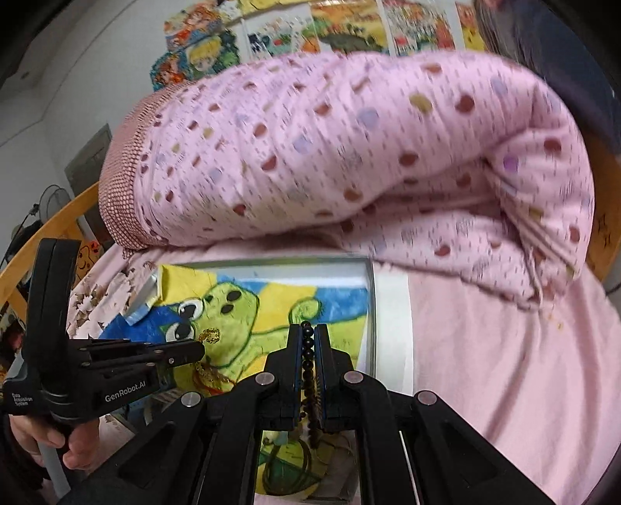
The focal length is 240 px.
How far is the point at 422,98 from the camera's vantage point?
5.50 inches

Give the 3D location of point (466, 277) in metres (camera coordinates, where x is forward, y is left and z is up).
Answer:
(0.233, -0.186, -0.008)

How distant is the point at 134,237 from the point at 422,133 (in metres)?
0.564

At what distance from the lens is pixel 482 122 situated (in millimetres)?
128

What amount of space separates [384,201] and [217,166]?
215mm

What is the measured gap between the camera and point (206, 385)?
221mm

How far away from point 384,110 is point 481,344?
23.1 centimetres

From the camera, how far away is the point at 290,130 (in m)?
0.207

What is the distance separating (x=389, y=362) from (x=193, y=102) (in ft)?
1.582

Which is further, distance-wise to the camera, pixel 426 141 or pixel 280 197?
pixel 280 197

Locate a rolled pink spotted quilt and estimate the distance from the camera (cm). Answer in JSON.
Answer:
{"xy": [349, 155], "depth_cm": 18.9}

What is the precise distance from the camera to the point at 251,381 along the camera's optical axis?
0.076 m

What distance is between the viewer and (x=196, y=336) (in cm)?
27.5

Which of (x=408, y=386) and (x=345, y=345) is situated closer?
(x=408, y=386)

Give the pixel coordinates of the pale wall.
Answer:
(97,78)

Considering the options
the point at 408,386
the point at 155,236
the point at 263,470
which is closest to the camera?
the point at 263,470

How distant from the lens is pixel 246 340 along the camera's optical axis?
257 millimetres

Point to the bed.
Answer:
[504, 368]

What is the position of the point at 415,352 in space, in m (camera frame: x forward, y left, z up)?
(0.203, -0.105, -0.079)

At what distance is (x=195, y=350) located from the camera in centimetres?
18.7
